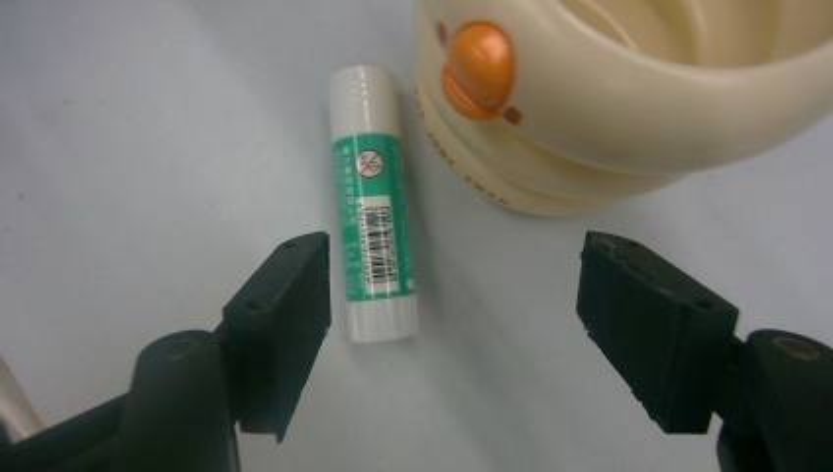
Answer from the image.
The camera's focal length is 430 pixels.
### To stack the cup on top of the orange knob, which way across the picture must the cup be moved, right or left?
left

### If this photo were flipped horizontally, which side of the cup would the orange knob appear on, left or right?
right

